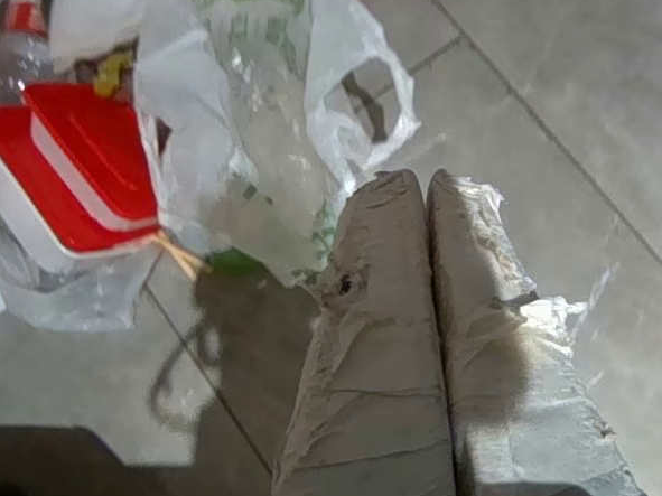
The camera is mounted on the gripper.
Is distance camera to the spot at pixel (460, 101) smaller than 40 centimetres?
nope

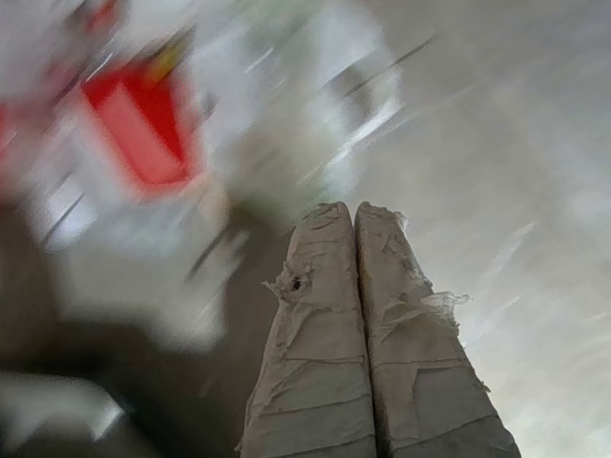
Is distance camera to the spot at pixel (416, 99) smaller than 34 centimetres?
nope

